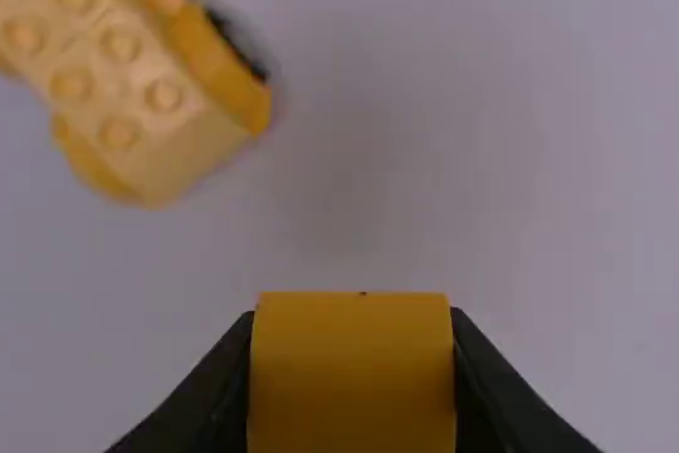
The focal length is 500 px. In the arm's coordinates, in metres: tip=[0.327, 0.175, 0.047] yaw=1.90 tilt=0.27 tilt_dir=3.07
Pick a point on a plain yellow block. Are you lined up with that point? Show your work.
Plain yellow block: pixel (352, 379)
Spot straight below the gripper: (357, 337)
Offset right in the image ≈ -0.003 m
Offset up in the image ≈ 0.004 m
Image right, in the arm's axes = (cos(yaw), sin(yaw)) = (cos(1.90), sin(1.90)) = (-0.323, 0.946)
Image up, in the arm's axes = (-sin(yaw), cos(yaw)) = (-0.946, -0.323)
Move = offset right * image right + offset up * image up = -0.003 * (-0.323, 0.946) + 0.004 * (-0.946, -0.323) = (-0.003, -0.004) m
New position = tip + move = (0.327, 0.175) + (-0.003, -0.004) = (0.324, 0.171) m
Length of the move = sqrt((-0.003)^2 + (-0.004)^2) = 0.005 m
Lined up (within 0.02 m)? 0.005 < 0.02, so yes
